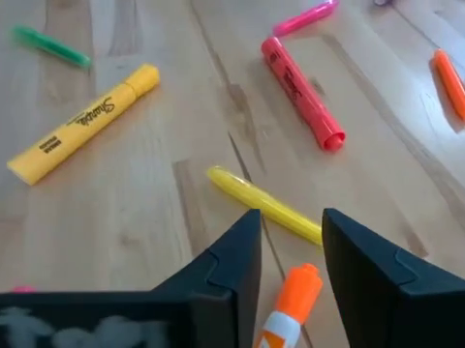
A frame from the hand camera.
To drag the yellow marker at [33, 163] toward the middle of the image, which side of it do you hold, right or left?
right

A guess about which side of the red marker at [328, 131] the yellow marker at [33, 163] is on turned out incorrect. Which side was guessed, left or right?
right

